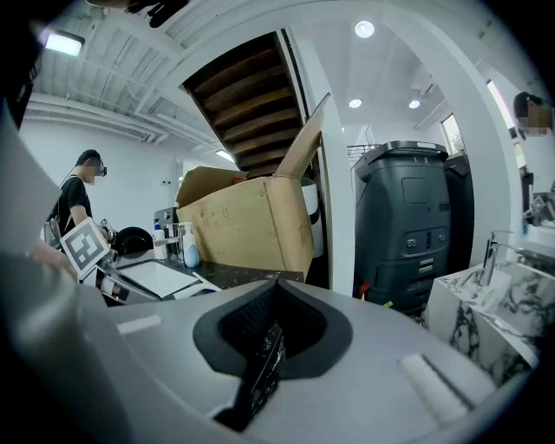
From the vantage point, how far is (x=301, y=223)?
0.552 m

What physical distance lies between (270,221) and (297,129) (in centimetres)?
177.7

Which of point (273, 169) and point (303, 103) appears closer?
point (303, 103)

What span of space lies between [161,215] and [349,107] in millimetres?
6691

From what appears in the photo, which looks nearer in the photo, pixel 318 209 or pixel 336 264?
pixel 336 264

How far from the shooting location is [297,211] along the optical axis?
0.521m

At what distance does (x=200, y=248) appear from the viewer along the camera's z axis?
1.651 ft

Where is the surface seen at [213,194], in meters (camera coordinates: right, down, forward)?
(-0.213, -0.076, 0.405)

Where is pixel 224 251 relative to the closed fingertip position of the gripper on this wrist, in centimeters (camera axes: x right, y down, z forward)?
(-19.0, 7.2, 34.4)

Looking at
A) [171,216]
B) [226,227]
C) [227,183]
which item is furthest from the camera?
[171,216]

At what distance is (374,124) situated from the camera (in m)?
3.959

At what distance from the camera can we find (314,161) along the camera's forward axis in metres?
2.116

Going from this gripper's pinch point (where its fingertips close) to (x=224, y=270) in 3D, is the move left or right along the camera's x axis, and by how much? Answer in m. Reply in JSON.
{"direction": "left", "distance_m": 0.178}

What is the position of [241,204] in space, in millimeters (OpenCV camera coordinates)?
(-107, -40, 375)

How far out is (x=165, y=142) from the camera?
190.8 cm

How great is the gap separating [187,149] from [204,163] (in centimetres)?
51.9

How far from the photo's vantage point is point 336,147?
0.498 metres

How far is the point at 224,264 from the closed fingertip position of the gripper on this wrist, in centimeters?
43.2

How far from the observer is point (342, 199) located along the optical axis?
0.505 meters

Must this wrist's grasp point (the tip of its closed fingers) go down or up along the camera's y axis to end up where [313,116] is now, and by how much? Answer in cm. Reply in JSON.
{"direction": "up", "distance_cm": 30.6}

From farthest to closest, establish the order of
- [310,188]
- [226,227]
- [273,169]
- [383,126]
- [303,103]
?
[383,126], [273,169], [303,103], [310,188], [226,227]

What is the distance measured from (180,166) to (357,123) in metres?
6.217

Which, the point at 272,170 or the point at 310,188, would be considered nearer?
the point at 310,188

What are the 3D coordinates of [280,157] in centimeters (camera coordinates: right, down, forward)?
(3.6, -96.8, 199.5)

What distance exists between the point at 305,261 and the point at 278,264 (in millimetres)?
169

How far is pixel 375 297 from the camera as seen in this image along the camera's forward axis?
54.2 cm

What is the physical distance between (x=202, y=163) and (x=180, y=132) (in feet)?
3.636
